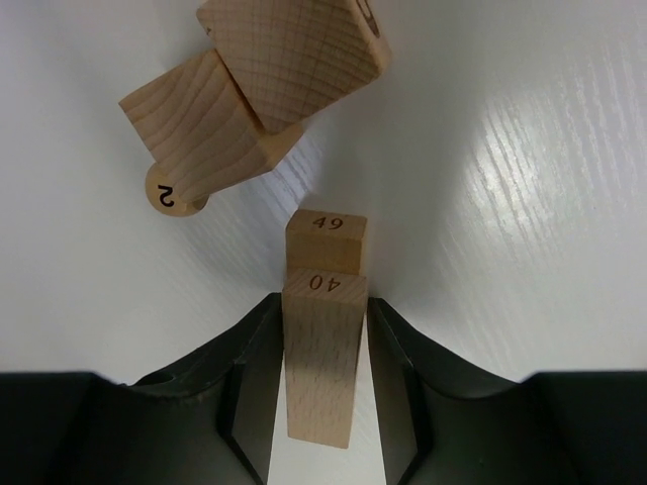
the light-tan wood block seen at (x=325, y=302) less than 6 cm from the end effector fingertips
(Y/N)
Y.

